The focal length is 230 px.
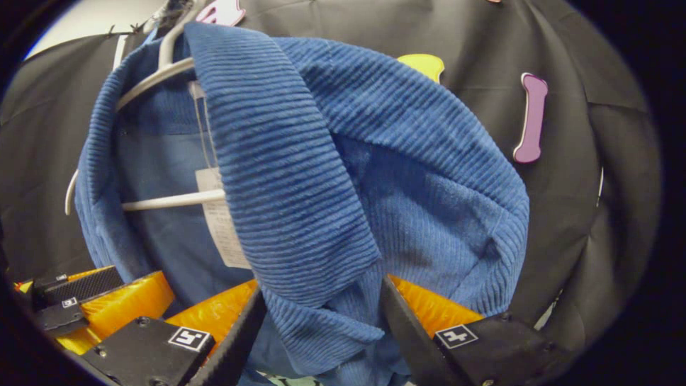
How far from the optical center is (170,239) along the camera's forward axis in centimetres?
13.4

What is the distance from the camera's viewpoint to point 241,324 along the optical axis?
0.078 m

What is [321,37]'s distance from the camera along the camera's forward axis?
16.91 inches

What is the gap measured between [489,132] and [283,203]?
55.9 cm

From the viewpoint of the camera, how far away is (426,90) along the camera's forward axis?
0.089 metres

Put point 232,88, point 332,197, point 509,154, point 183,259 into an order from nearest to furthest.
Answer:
point 232,88 → point 332,197 → point 183,259 → point 509,154

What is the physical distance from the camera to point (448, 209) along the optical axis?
0.110 meters

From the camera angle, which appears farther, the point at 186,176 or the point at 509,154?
the point at 509,154

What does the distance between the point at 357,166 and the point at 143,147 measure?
0.476ft

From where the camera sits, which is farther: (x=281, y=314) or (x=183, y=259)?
(x=183, y=259)

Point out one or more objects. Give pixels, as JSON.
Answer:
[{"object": "blue ribbed jacket", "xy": [363, 173]}, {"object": "white hanger", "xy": [164, 70]}]

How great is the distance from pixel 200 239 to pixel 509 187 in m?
0.199

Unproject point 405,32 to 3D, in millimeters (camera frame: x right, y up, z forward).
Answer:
(164, 438, 402)

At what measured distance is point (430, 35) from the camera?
393 mm

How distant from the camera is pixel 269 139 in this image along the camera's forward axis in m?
0.075

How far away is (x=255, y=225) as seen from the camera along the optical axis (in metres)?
0.081

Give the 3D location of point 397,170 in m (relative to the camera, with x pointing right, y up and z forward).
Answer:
(0.027, 0.012, 0.108)

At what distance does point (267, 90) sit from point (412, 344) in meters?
0.133
